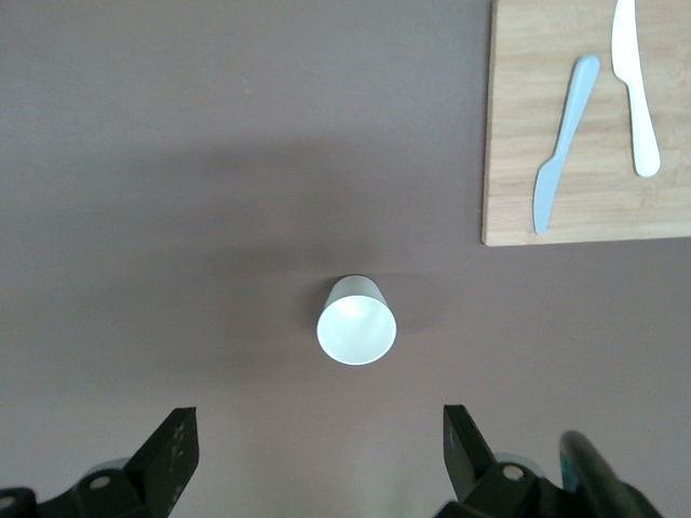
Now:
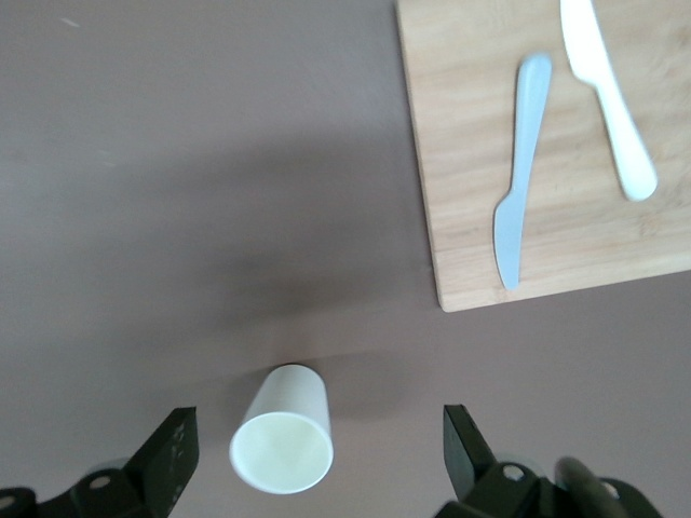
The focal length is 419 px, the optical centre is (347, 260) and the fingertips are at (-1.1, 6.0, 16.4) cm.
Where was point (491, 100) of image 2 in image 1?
[551, 85]
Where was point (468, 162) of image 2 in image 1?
[525, 129]
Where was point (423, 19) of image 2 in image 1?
[513, 15]
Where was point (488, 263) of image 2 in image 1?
[526, 211]
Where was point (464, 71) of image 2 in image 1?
[536, 60]
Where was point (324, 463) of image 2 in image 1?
[388, 341]
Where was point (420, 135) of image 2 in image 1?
[494, 103]
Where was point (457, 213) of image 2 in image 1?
[510, 167]
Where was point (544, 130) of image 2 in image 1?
[586, 113]
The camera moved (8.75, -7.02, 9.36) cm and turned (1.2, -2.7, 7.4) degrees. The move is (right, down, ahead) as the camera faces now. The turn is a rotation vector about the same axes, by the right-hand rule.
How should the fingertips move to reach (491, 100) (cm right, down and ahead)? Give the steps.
Same point in image 1: (551, 85)
Lens distortion: small
With the camera's turn undone = (551, 85) rotated by (-1.2, 2.7, -7.4) degrees = (550, 65)
Shift in x = 550 − 491 = 59 px
Pixels from centre = 550 − 347 = 203 px
Depth = (focal length × move right − pixels from centre × move ahead) / shift = (419 × 8.75 − 203 × 9.36) / 59 = (3666.25 − 1900.08) / 59 = 1766.17 / 59 = 29.9 cm
Right of the camera = (x − centre x) × depth / focal length = (491 − 347) × 29.9 / 419 = 10.3 cm
Down from the camera = (y − centre y) × depth / focal length = (100 − 260) × 29.9 / 419 = -11.4 cm
Offset = (right, down, depth) − fingertips = (10.3, -11.4, 29.9) − (-1.1, 6.0, 16.4) = (11.4, -17.4, 13.5) cm
Between the fingers? no
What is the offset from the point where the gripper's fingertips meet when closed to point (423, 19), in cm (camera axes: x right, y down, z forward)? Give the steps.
Same point in image 1: (513, 15)
Lens distortion: small
With the camera's turn undone = (513, 15) rotated by (-1.2, 2.7, -7.4) degrees = (501, 2)
Shift in x = 501 − 423 = 78 px
Pixels from centre = 501 − 347 = 154 px
Depth = (focal length × move right − pixels from centre × move ahead) / shift = (419 × 8.75 − 154 × 9.36) / 78 = (3666.25 − 1441.44) / 78 = 2224.81 / 78 = 28.5 cm
Right of the camera = (x − centre x) × depth / focal length = (423 − 347) × 28.5 / 419 = 5.2 cm
Down from the camera = (y − centre y) × depth / focal length = (19 − 260) × 28.5 / 419 = -16.4 cm
Offset = (right, down, depth) − fingertips = (5.2, -16.4, 28.5) − (-1.1, 6.0, 16.4) = (6.3, -22.4, 12.1) cm
Between the fingers? no
